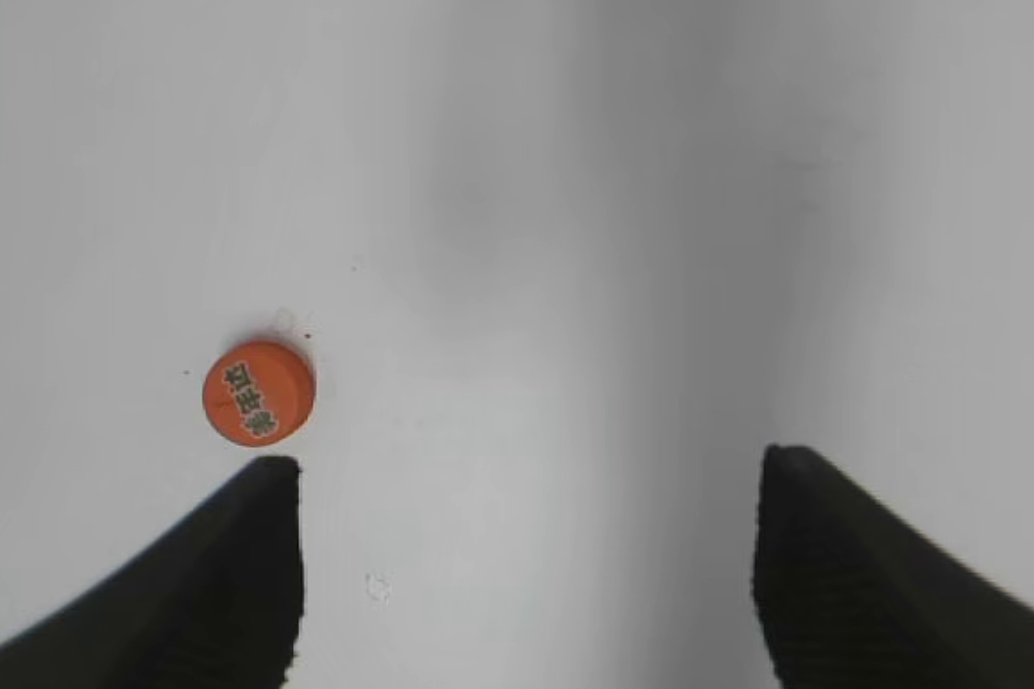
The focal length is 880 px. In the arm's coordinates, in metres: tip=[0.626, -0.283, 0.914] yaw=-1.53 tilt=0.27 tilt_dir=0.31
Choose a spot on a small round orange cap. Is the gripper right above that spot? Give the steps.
Small round orange cap: pixel (260, 385)
Going straight down, the gripper lands at: (558, 346)
Offset right in the image ≈ -0.083 m
Offset up in the image ≈ -0.010 m
Image right, in the arm's axes = (cos(yaw), sin(yaw)) = (cos(-1.53), sin(-1.53)) = (0.041, -0.999)
Image up, in the arm's axes = (-sin(yaw), cos(yaw)) = (0.999, 0.041)
Move = offset right · image right + offset up · image up = -0.083 · (0.041, -0.999) + (-0.010) · (0.999, 0.041) = (-0.013, 0.083) m
Target = tip + move = (0.626, -0.283) + (-0.013, 0.083) = (0.613, -0.200) m
Length of the move = √((-0.013)² + 0.083²) = 0.084 m
Lined up (within 0.02 m)? 0.084 ≥ 0.02, so no
